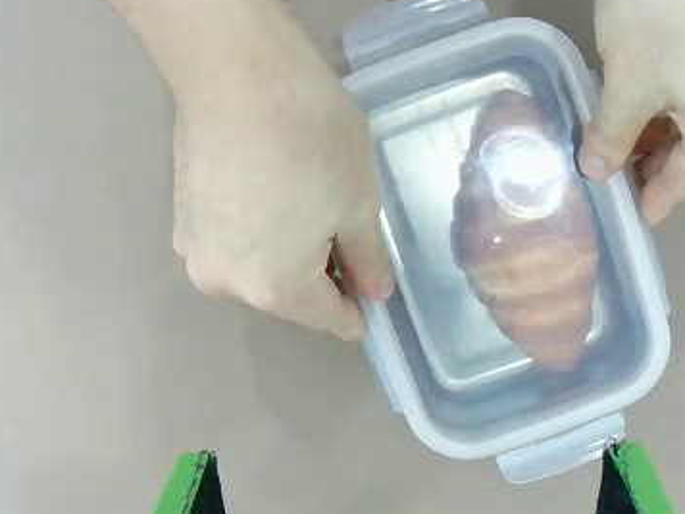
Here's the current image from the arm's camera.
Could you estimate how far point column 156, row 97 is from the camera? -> Point column 156, row 97 sits about 37.6 centimeters away.
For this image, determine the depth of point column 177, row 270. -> 39.0 centimeters from the camera.
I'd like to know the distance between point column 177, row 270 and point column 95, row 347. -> About 7.5 centimeters, straight-line.
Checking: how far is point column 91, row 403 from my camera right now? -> It's about 41.0 centimeters away.
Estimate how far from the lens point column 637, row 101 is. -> It's about 20.1 centimeters away.
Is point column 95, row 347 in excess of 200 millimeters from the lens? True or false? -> true
